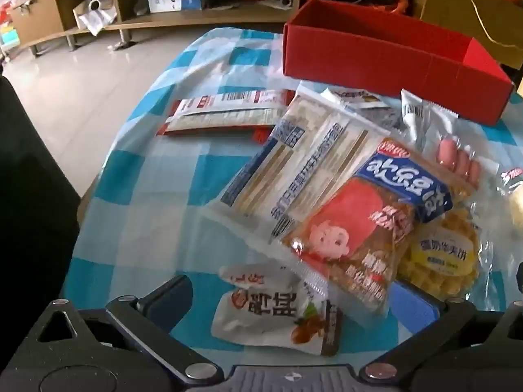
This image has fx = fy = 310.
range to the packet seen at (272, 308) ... 194 millimeters
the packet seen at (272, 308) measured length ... 83 millimeters
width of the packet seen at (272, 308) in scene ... 54 millimeters
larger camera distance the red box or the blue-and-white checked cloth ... the red box
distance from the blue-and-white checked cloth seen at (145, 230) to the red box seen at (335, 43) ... 273 millimeters
